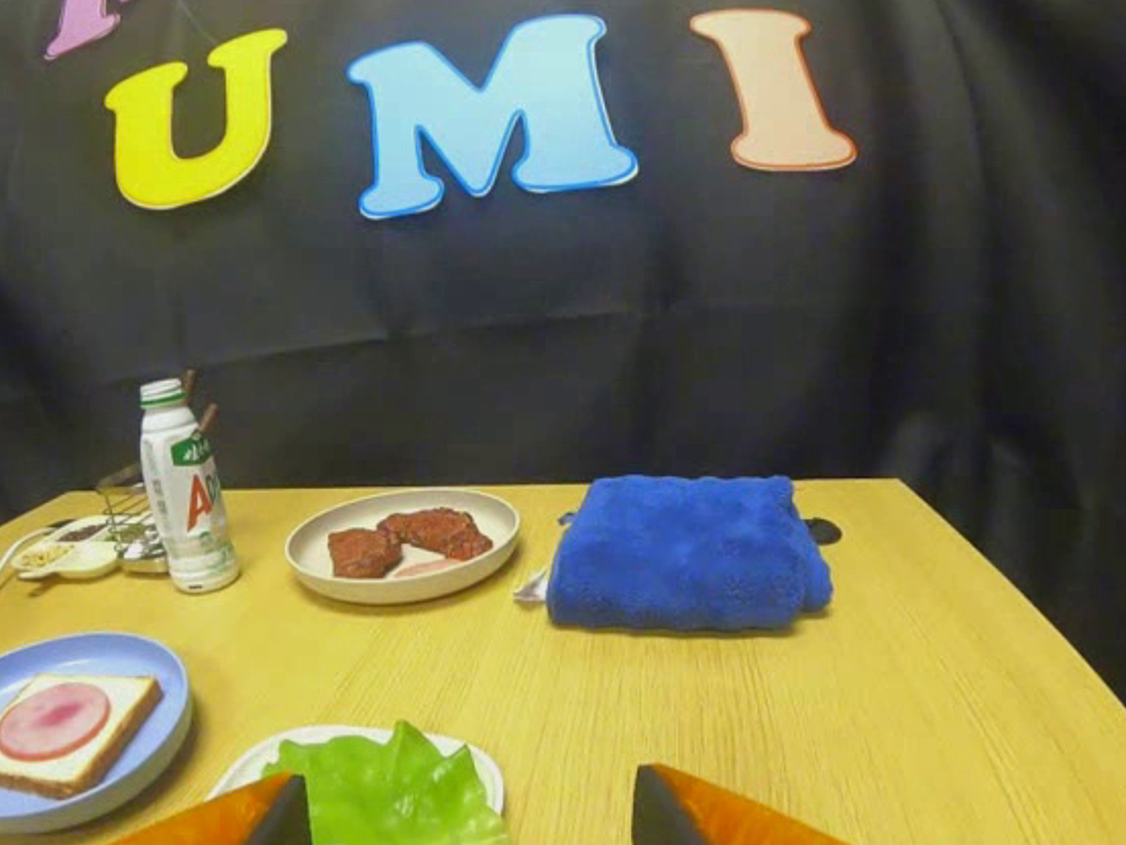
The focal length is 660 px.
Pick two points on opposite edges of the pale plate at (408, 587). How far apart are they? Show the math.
Actual span ≈ 20.8 cm
Edges: (291, 563), (518, 530)
Span in the image = sqrt((518 - 291)^2 + (563 - 530)^2) = 229 px
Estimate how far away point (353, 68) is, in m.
0.676
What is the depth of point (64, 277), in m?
0.819
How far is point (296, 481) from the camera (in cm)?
88.7
